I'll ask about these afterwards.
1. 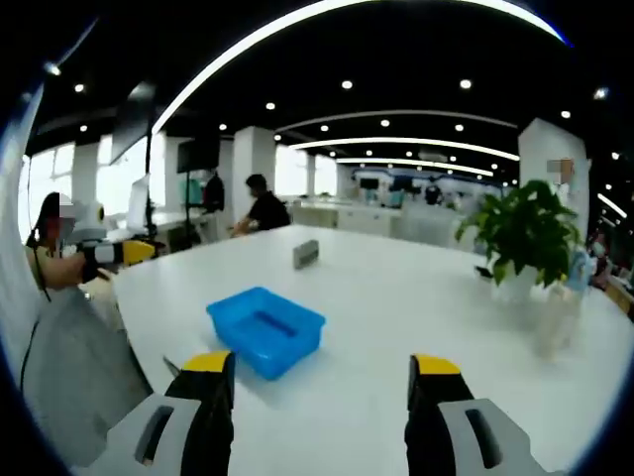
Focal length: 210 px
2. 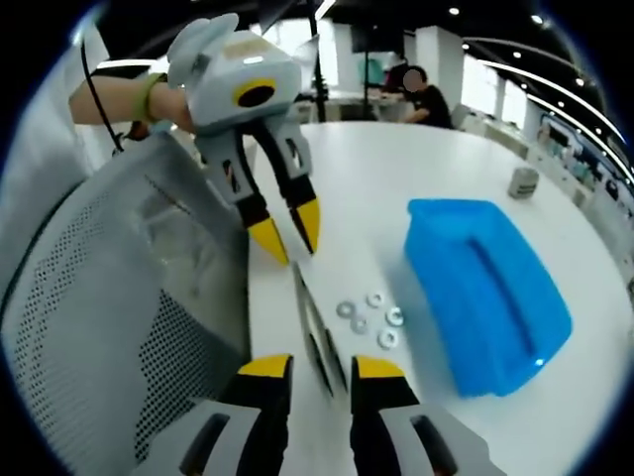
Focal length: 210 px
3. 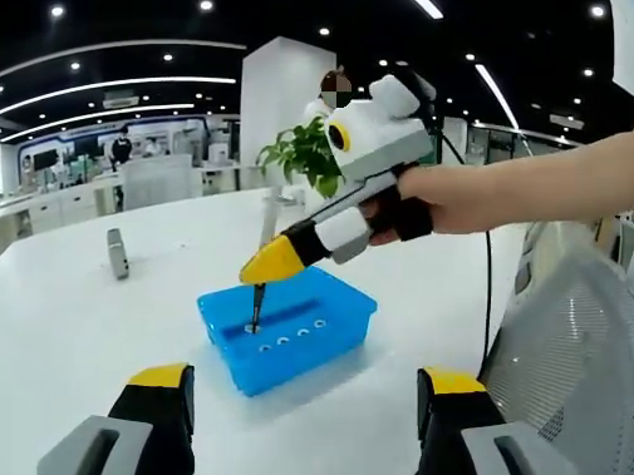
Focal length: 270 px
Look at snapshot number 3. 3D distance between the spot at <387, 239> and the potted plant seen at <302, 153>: 59 cm
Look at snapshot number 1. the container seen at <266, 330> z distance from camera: 34 cm
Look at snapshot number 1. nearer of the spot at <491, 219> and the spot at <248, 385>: the spot at <248, 385>
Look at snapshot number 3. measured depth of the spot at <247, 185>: 334 cm
